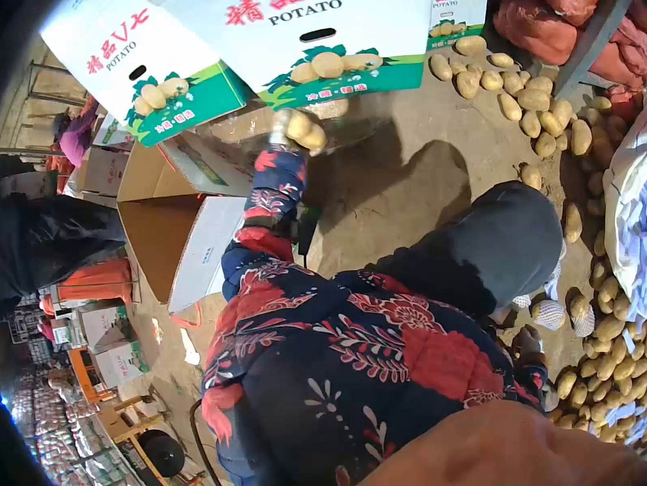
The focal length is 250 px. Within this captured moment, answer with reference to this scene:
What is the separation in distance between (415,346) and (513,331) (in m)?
0.684

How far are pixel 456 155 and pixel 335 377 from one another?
0.739 metres

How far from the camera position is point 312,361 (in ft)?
0.440

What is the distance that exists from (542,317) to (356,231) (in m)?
0.656

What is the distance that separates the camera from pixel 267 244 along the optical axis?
35.8cm

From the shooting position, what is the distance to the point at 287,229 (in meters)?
0.401

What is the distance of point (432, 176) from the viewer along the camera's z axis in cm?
67.7

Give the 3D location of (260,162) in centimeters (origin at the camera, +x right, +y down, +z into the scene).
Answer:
(-10.9, -13.7, 40.2)

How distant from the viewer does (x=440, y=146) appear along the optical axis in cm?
66.6

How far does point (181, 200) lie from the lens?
1.876ft

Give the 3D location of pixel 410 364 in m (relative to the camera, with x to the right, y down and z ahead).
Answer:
(0.060, 0.087, 0.155)

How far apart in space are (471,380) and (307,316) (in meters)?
0.149

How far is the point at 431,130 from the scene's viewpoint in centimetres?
66.7

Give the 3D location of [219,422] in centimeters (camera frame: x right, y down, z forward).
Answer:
(-6.9, 10.9, 11.5)

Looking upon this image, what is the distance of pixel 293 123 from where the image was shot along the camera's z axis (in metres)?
0.383

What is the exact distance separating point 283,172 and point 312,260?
48.8cm

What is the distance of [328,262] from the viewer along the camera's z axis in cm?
82.8

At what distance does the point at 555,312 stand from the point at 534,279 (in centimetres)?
48.4
